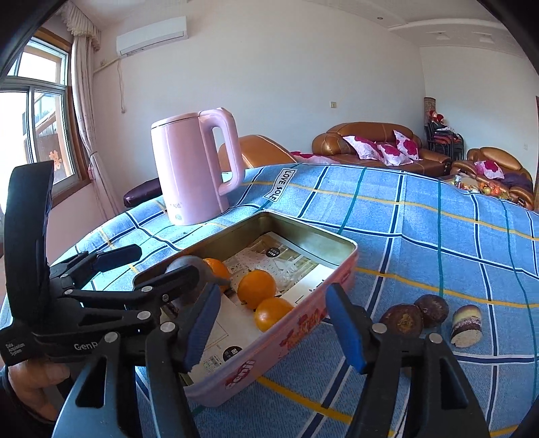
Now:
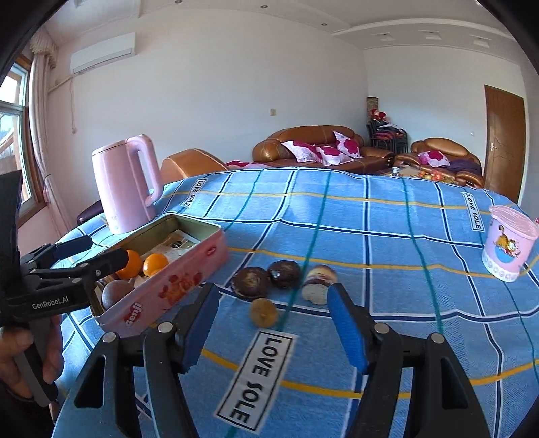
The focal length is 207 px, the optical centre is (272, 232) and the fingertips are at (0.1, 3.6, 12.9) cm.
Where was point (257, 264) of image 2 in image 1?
[392, 294]
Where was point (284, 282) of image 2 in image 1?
[434, 323]
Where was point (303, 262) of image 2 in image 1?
[438, 294]
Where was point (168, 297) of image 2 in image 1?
[289, 342]
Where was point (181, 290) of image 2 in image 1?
[305, 331]
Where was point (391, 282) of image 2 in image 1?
[508, 321]
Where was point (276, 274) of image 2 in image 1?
[429, 314]
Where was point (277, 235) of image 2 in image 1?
[403, 255]
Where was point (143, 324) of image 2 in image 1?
[247, 381]
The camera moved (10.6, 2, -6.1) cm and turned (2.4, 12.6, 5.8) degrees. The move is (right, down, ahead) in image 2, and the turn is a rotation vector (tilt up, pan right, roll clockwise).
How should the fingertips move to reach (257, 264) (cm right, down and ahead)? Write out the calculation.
In image 1: (392, 294)
Lens distortion: too large to triangulate
Depth by eye ≈ 26.1 cm
Right of the camera = (x - centre x) * depth / focal length = (257 - 272) * 26.1 / 207 = -1.9 cm
Down from the camera = (y - centre y) * depth / focal length = (264 - 232) * 26.1 / 207 = 4.0 cm
From the fingertips = (right, down, depth) - fingertips = (-1.9, 4.0, 26.1) - (0.1, 3.6, 12.9) = (-2.0, 0.4, 13.2) cm
If I closed now, would that point be between the fingertips? no
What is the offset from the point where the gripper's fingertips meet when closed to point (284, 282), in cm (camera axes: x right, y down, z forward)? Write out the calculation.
In image 1: (434, 323)
Lens distortion: too large to triangulate
Depth by eye ≈ 21.3 cm
Right of the camera ≈ 1.3 cm
Down from the camera ≈ 5.3 cm
From the fingertips = (right, down, depth) - fingertips = (1.3, 5.3, 21.3) - (0.1, 3.6, 12.9) = (1.2, 1.7, 8.4) cm
If I closed now, would that point be between the fingertips? no
